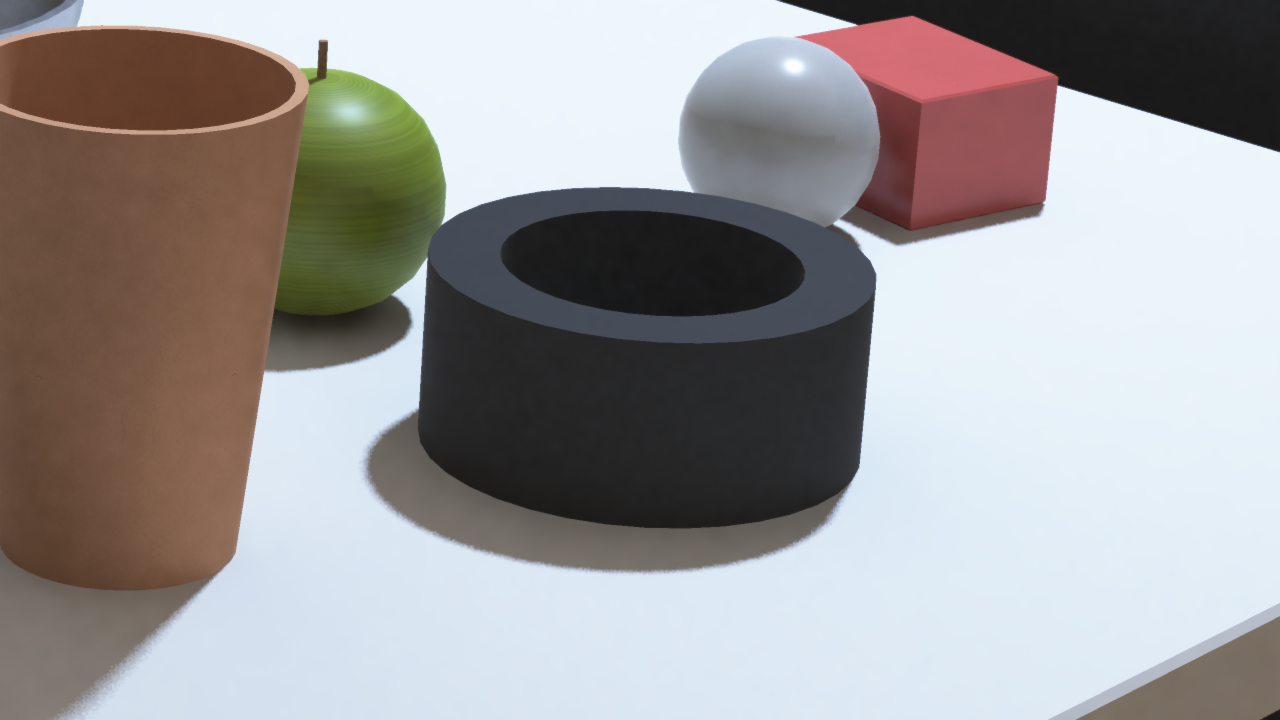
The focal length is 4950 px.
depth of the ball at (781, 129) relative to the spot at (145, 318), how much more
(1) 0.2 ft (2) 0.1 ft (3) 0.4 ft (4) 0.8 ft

4

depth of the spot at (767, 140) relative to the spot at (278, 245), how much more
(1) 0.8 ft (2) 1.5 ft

1

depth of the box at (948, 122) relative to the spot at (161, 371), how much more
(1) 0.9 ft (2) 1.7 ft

1

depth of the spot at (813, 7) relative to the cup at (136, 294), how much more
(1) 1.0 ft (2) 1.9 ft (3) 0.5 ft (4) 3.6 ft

2

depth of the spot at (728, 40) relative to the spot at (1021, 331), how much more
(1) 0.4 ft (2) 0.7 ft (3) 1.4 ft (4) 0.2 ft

2

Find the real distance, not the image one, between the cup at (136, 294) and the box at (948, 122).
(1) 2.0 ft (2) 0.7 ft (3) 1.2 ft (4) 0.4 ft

3

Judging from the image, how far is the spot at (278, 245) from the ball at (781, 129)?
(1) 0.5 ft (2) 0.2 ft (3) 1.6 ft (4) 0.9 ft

4

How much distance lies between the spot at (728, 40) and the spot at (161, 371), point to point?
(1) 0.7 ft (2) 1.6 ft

2

